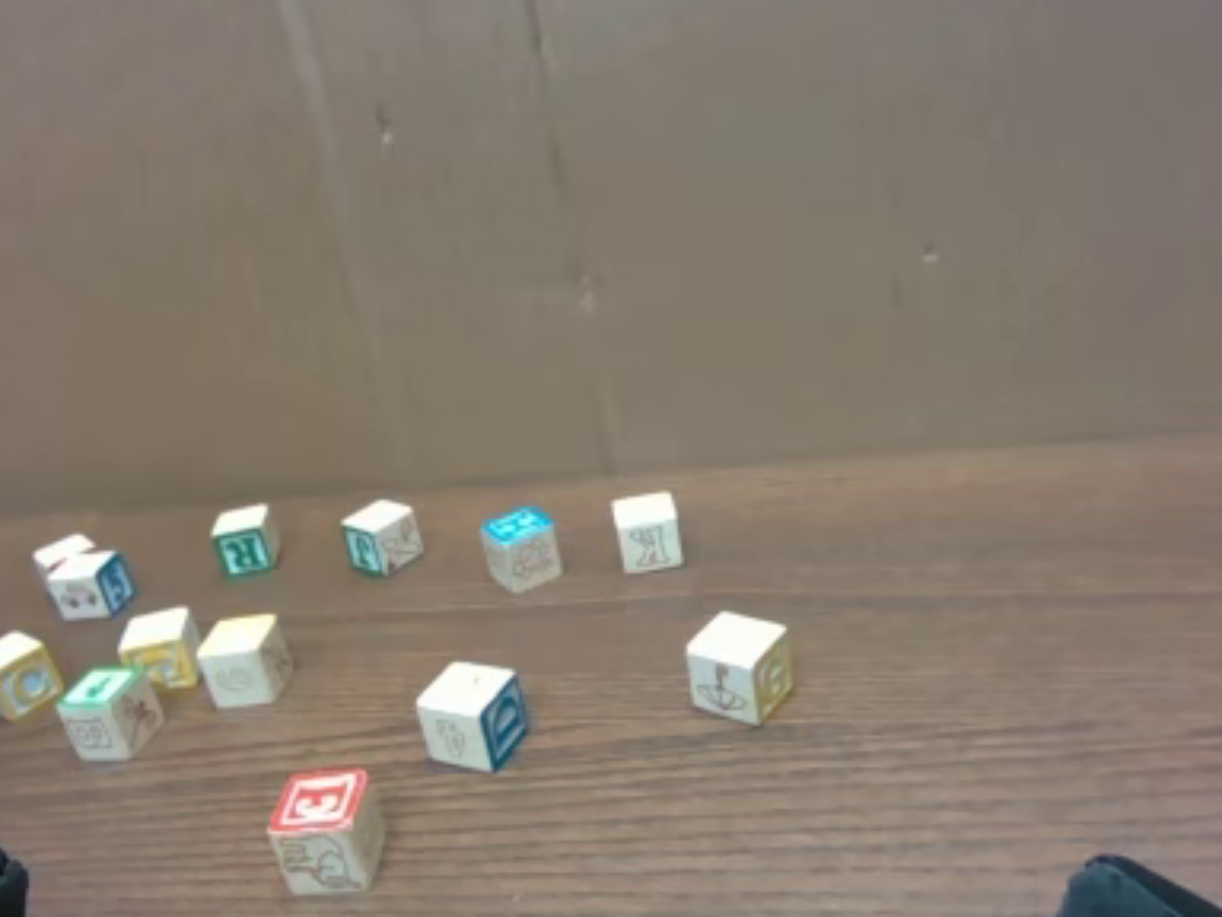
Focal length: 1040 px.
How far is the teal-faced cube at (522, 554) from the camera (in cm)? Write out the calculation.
Actual size ≈ 3.9 cm
Edge pixels: (512, 513), (531, 587)
Size in the image = sqrt((531 - 512)^2 + (587 - 513)^2) = 76 px
Distance = focal length * actual size / size in the image = 1040 * 3.9 / 76 = 53.4 cm
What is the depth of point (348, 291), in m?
0.65
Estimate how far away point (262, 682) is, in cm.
47.6
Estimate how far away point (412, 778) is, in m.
0.41
